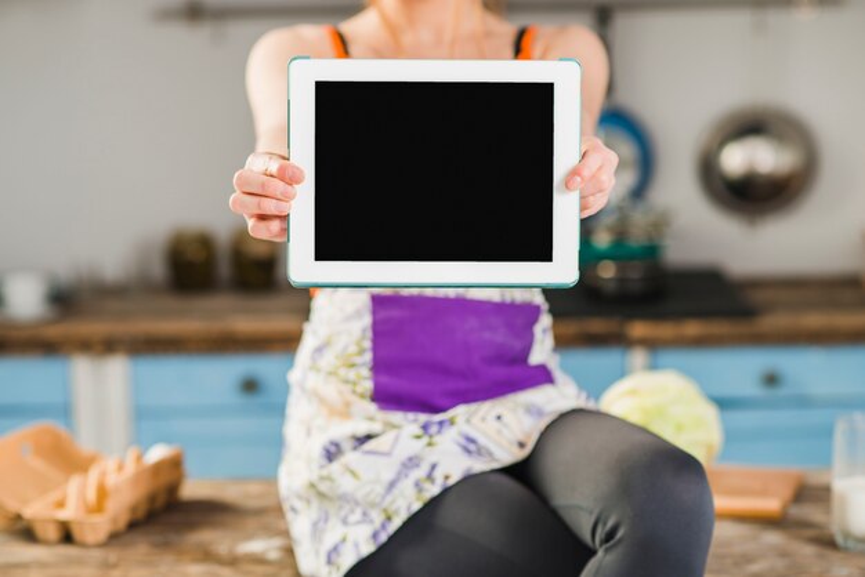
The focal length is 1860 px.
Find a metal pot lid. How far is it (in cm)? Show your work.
Location: (757, 160)
Edges: (701, 178), (813, 142)
Apparent size = sqrt((813 - 701)^2 + (178 - 142)^2) = 118 px
Real size: about 22.1 cm
Depth = focal length * real size / apparent size = 1860 * 22.1 / 118 = 348.4 cm
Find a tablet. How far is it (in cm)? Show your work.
Location: (434, 171)
Edges: (293, 160), (575, 163)
Apparent size = sqrt((575 - 293)^2 + (163 - 160)^2) = 282 px
Real size: about 26.5 cm
Depth = focal length * real size / apparent size = 1860 * 26.5 / 282 = 174.8 cm
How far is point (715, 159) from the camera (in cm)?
350.8
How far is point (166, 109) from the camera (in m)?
3.557
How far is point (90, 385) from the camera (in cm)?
312.6
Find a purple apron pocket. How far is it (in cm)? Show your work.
Location: (451, 351)
Edges: (373, 354), (531, 348)
Apparent size = sqrt((531 - 373)^2 + (354 - 348)^2) = 158 px
Real size: about 17.1 cm
Depth = focal length * real size / apparent size = 1860 * 17.1 / 158 = 201.3 cm
